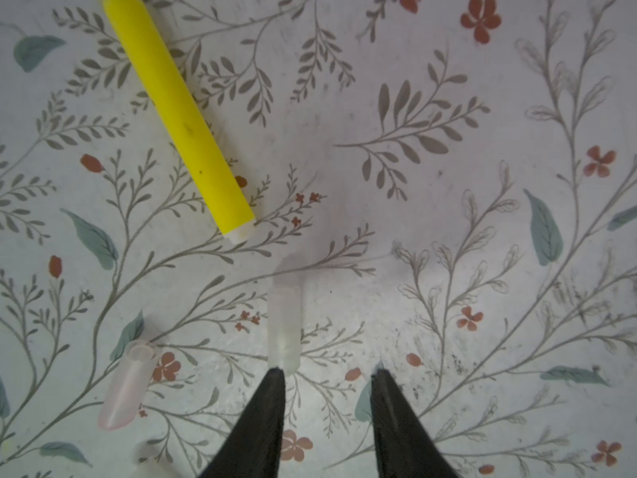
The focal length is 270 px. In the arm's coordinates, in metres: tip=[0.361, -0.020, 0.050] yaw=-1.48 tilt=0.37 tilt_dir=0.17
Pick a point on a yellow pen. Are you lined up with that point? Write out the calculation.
Yellow pen: pixel (128, 15)
Going straight down, the gripper lands at: (328, 333)
Gap right in the image ≈ -0.076 m
Gap up in the image ≈ 0.127 m
Image right, in the arm's axes = (cos(yaw), sin(yaw)) = (cos(-1.48), sin(-1.48)) = (0.091, -0.996)
Image up, in the arm's axes = (-sin(yaw), cos(yaw)) = (0.996, 0.091)
Move = gap right × image right + gap up × image up = -0.076 × (0.091, -0.996) + 0.127 × (0.996, 0.091) = (0.120, 0.087) m
New position = tip + move = (0.361, -0.020) + (0.120, 0.087) = (0.481, 0.067) m
Length of the move = √(0.120² + 0.087²) = 0.148 m
Lined up (within 0.02 m)? 0.148 ≥ 0.02, so no
